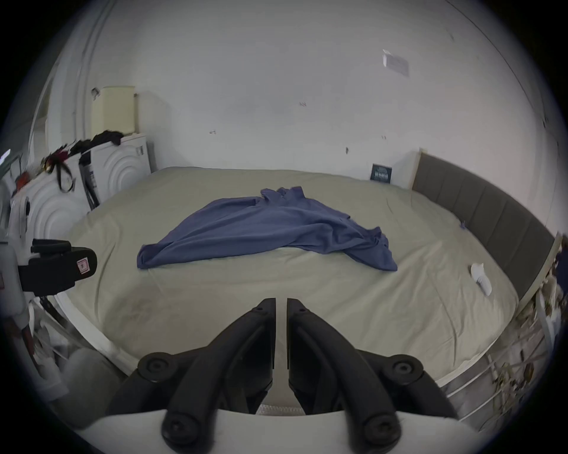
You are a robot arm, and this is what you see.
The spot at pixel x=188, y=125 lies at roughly 1.00 metres from the camera.
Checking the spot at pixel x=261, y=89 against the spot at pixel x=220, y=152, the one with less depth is the spot at pixel x=261, y=89.
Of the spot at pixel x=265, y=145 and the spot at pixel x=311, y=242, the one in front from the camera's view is the spot at pixel x=311, y=242.
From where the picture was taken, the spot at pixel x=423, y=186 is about 0.89 metres away.
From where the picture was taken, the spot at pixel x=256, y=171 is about 1.01 metres away.
